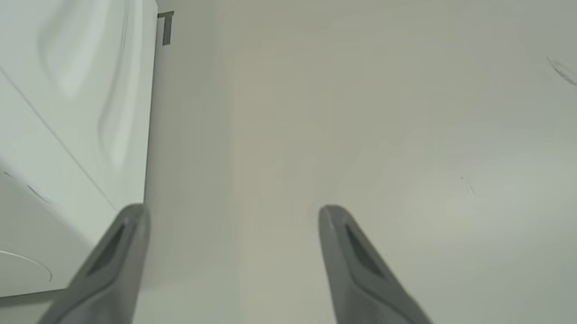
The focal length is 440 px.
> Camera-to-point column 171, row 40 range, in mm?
700 millimeters
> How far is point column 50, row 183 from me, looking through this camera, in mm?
275 millimeters
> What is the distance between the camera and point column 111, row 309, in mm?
78 millimeters
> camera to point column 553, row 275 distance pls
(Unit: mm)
388 millimeters
